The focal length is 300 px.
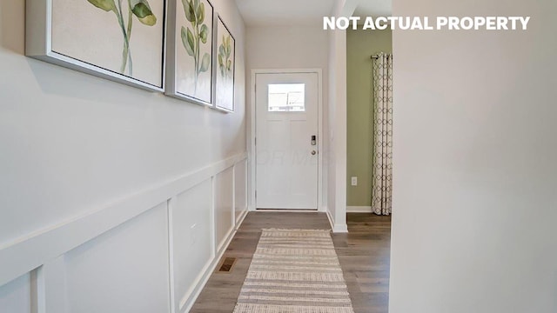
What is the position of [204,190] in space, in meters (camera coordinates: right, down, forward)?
(-0.53, 0.25, 2.16)

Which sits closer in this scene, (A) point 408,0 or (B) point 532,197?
(B) point 532,197

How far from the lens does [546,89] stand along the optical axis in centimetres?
51

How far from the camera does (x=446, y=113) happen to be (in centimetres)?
84

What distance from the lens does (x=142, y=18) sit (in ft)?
3.90

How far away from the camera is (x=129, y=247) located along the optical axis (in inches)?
46.5

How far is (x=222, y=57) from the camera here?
8.41 ft

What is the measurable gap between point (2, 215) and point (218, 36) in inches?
81.7

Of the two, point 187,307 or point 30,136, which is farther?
point 187,307

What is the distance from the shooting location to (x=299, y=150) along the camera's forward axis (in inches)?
164

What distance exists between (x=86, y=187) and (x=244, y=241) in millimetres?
2262

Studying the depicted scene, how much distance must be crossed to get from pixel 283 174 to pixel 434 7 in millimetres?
3422

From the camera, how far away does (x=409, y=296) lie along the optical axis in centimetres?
113

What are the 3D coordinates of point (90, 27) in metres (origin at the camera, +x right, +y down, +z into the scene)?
(-0.55, -0.38, 0.88)

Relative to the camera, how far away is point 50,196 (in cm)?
78

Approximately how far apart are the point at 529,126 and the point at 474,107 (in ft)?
0.58

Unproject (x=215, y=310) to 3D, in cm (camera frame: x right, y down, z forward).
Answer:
(-38, 94, 183)

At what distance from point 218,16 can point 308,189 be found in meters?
2.53

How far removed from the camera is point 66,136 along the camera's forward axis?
0.83m

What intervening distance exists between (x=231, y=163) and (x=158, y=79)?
176cm

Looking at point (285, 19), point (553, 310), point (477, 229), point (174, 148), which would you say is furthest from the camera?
point (285, 19)

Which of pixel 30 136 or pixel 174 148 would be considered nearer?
pixel 30 136

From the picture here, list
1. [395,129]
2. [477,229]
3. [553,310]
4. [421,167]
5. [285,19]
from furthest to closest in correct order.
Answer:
[285,19], [395,129], [421,167], [477,229], [553,310]
